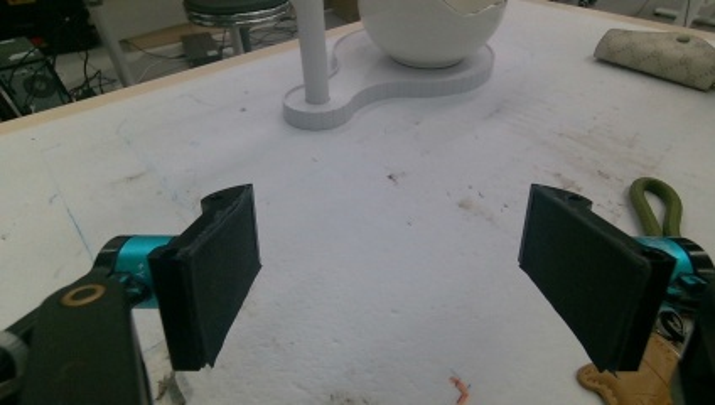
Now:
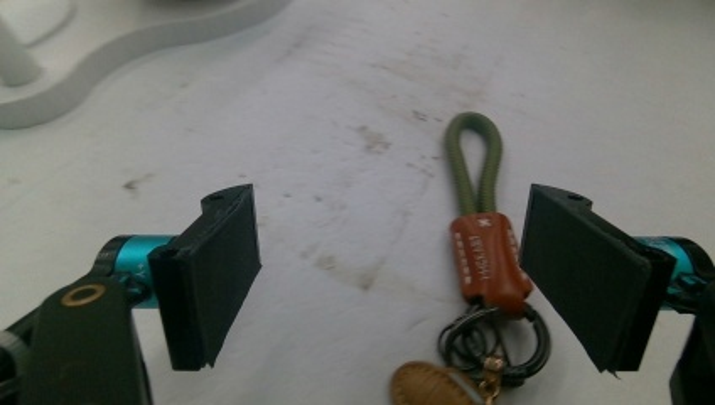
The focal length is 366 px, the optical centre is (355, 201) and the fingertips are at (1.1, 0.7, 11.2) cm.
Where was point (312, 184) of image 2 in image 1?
[523, 202]
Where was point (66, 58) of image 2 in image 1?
[344, 92]
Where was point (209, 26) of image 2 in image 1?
[433, 87]
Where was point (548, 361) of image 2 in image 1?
out of view
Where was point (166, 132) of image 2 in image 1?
[410, 149]
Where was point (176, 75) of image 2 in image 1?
[409, 115]
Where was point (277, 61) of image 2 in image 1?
[483, 119]
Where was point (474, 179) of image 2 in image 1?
[660, 225]
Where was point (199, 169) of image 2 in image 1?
[438, 177]
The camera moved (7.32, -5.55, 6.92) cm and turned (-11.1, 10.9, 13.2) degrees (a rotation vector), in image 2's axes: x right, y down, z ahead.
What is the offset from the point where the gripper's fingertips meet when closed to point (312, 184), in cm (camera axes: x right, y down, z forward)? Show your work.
Same point in image 1: (523, 202)
Lens distortion: small
With the camera's turn undone = (523, 202) rotated by (11.1, -10.9, -13.2) degrees = (436, 103)
Parallax in x = 436 - 312 = 124 px
Pixels from centre = 436 - 355 = 81 px
Depth = (focal length * move right - pixels from centre * move ahead) / parallax = (366 * 7.32 - 81 * 6.92) / 124 = (2679.12 - 560.52) / 124 = 2118.6 / 124 = 17.1 cm
Right of the camera = (x - centre x) * depth / focal length = (312 - 355) * 17.1 / 366 = -2.0 cm
Down from the camera = (y - centre y) * depth / focal length = (184 - 201) * 17.1 / 366 = -0.8 cm
Offset = (right, down, depth) - fingertips = (-2.0, -0.8, 17.1) - (1.1, 0.7, 11.2) = (-3.1, -1.5, 5.9) cm
Between the fingers? no
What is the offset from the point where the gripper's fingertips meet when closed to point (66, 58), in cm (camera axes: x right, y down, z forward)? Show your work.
Same point in image 1: (344, 92)
Lens distortion: small
With the camera's turn undone = (344, 92) rotated by (11.1, -10.9, -13.2) degrees = (233, 19)
Parallax in x = 233 - 66 = 167 px
Pixels from centre = 233 - 355 = -122 px
Depth = (focal length * move right - pixels from centre * move ahead) / parallax = (366 * 7.32 - (-122) * 6.92) / 167 = (2679.12 - (-844.24)) / 167 = 3523.36 / 167 = 21.1 cm
Right of the camera: about -16.9 cm
Down from the camera: about -8.4 cm
Offset = (right, down, depth) - fingertips = (-16.9, -8.4, 21.1) - (1.1, 0.7, 11.2) = (-18.0, -9.1, 9.9) cm
Between the fingers? no
